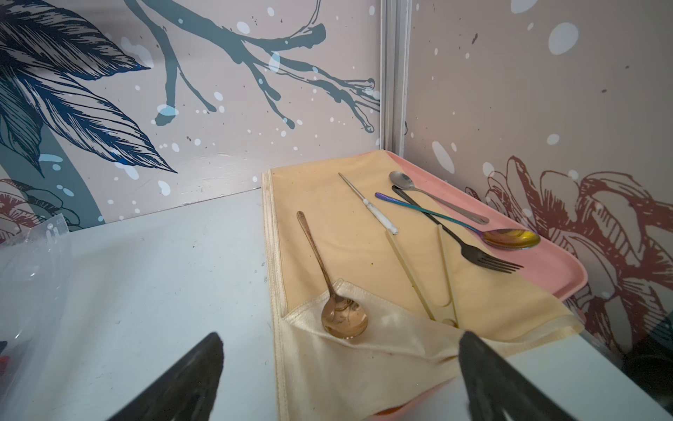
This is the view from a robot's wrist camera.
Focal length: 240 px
EE-frame vertical error the beige cloth at (346, 363): down by 9.7cm
the pink tray at (567, 277) left-right offset: right by 23.9cm
